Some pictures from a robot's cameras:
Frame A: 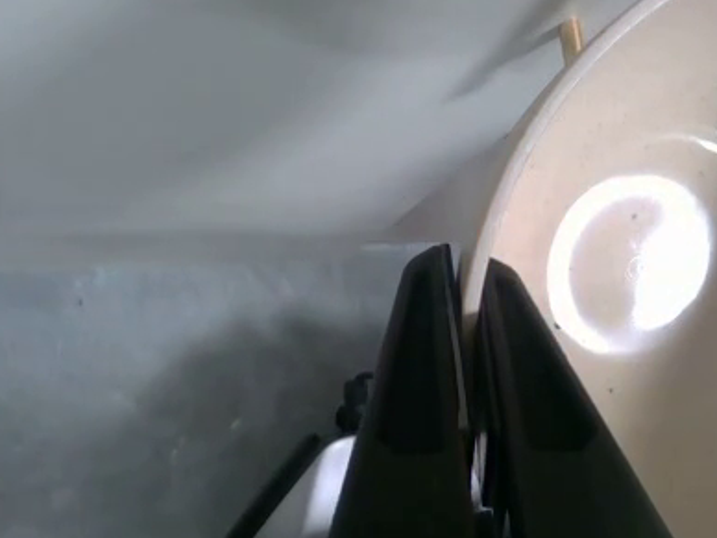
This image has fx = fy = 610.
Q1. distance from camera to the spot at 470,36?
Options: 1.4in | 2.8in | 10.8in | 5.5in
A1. 10.8in

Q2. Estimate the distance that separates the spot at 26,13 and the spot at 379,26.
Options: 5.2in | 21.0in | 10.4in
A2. 5.2in

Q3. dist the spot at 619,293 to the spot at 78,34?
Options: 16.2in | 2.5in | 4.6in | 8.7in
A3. 8.7in

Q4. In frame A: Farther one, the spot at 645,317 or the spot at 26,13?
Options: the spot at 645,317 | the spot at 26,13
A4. the spot at 26,13

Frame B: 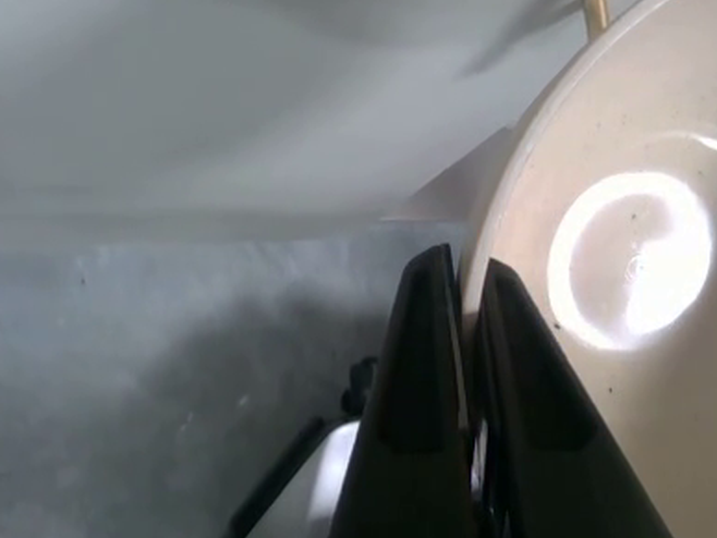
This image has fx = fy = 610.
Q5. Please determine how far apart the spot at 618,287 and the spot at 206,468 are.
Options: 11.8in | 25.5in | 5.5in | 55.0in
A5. 25.5in

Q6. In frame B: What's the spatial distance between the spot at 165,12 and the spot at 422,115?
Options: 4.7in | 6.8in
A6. 6.8in

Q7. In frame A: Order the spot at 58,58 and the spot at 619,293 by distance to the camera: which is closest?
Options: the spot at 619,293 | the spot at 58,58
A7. the spot at 619,293

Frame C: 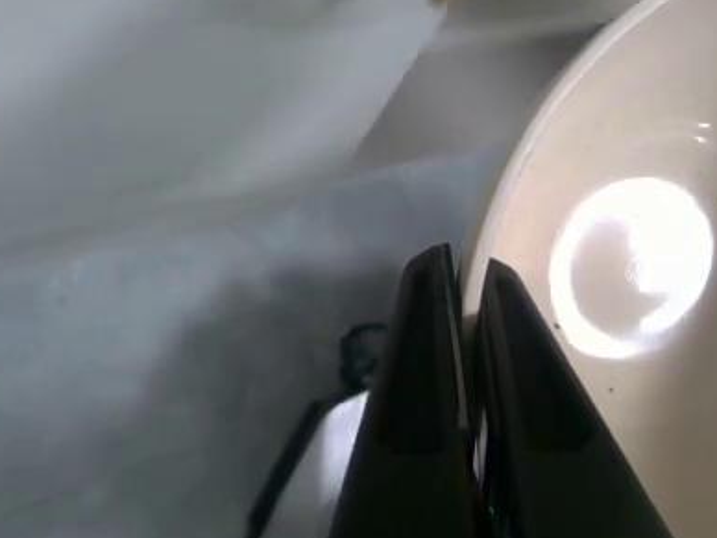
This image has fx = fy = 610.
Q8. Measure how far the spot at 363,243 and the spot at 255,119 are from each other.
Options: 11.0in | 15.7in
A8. 15.7in

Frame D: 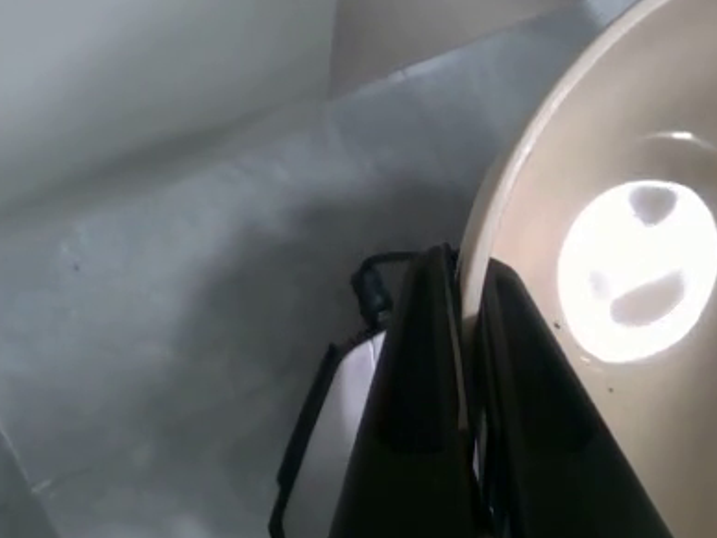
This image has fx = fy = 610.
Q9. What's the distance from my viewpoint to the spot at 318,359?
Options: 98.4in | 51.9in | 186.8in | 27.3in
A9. 27.3in

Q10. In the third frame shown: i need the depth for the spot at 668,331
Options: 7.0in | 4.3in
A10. 7.0in

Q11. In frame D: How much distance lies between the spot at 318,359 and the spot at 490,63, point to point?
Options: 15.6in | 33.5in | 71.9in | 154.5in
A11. 15.6in

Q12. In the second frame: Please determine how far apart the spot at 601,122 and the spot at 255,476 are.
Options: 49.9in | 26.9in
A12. 26.9in

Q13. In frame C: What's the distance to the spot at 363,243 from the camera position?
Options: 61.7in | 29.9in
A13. 29.9in

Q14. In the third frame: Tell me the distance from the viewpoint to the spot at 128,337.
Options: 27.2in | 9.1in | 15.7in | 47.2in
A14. 27.2in

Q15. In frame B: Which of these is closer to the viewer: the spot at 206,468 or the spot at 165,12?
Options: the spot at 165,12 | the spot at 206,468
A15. the spot at 165,12

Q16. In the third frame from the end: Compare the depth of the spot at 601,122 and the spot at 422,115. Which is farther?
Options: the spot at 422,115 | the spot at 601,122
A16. the spot at 422,115

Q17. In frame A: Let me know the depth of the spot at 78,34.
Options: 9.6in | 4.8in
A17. 9.6in

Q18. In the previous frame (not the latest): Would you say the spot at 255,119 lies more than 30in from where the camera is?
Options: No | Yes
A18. No

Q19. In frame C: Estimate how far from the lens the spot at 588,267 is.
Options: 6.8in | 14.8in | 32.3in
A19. 6.8in

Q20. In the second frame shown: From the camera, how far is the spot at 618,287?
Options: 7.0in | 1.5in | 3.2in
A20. 7.0in

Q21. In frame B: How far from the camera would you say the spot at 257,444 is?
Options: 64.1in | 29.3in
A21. 29.3in

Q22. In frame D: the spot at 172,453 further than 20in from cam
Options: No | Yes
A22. Yes

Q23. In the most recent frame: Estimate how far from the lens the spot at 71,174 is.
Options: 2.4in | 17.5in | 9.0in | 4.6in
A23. 17.5in

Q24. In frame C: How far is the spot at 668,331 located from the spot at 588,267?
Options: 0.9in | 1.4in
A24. 1.4in

